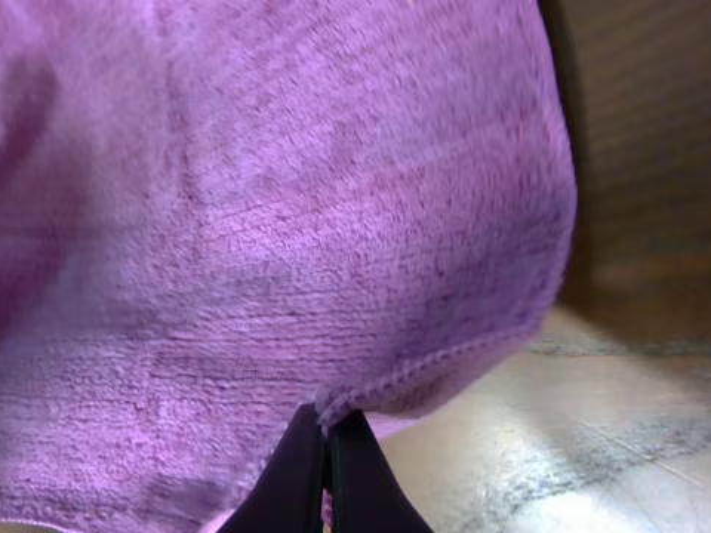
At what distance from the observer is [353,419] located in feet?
0.271

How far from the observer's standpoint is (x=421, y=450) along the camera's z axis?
150 mm

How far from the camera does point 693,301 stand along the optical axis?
0.352 feet

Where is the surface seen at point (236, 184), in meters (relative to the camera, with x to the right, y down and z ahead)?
(-0.046, -0.032, 0.182)

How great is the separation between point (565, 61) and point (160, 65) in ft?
0.552

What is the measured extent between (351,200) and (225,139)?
0.067 metres

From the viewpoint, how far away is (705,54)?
0.103 metres

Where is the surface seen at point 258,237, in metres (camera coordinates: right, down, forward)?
(-0.036, -0.011, 0.174)

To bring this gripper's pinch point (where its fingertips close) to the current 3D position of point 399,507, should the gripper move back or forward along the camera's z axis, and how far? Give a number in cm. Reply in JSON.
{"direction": "back", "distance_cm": 3.7}

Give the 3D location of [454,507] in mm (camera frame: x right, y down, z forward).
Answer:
(29, 72, 145)

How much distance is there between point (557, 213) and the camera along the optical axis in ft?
0.390

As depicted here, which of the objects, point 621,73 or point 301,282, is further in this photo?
point 301,282

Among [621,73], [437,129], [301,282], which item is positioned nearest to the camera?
[621,73]

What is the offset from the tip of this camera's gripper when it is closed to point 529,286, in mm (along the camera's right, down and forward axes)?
(49, -29, 27)

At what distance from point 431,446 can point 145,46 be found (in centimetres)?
20.6

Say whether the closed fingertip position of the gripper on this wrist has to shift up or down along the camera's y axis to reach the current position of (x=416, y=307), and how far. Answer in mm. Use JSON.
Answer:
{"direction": "up", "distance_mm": 23}

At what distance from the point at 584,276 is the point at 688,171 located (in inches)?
1.20

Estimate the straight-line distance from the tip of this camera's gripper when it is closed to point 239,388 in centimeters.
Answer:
7.9

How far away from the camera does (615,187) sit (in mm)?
114

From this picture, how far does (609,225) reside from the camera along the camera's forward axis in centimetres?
11.6

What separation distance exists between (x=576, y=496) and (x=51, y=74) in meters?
0.293

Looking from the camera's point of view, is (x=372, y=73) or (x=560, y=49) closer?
(x=560, y=49)

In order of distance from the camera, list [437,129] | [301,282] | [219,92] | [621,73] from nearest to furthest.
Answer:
[621,73] → [437,129] → [301,282] → [219,92]

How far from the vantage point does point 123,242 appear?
0.210 meters

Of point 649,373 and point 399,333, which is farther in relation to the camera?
point 399,333

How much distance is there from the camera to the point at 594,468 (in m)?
0.122

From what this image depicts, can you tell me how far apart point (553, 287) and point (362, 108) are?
3.10 inches
